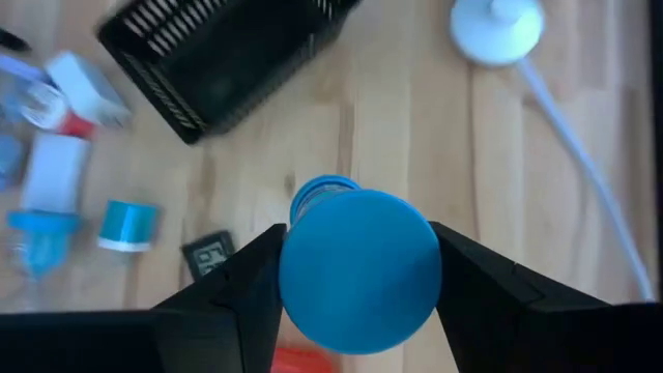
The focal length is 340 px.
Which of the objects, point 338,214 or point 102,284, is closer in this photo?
point 338,214

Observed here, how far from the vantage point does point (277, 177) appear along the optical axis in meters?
0.27

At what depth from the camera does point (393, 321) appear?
0.293ft

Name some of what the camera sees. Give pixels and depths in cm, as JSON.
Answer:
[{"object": "small blue-capped cylinder", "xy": [358, 270], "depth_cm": 8.8}]

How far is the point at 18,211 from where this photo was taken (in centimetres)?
23.8

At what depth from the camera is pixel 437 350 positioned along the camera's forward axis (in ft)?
0.83

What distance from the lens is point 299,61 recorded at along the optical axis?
0.25 metres

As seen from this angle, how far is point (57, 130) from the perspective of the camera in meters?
0.26

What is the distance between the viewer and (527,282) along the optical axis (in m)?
0.07

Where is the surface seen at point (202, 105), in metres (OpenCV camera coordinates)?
(-0.103, -0.065, 0.275)

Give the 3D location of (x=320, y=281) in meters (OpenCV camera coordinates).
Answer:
(-0.002, 0.025, 0.088)

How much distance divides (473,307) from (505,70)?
0.821 feet

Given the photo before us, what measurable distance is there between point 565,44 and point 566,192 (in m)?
0.12

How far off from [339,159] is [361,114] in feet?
0.13

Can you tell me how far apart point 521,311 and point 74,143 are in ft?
1.04

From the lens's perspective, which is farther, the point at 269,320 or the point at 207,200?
the point at 207,200

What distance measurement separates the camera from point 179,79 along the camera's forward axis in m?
0.28
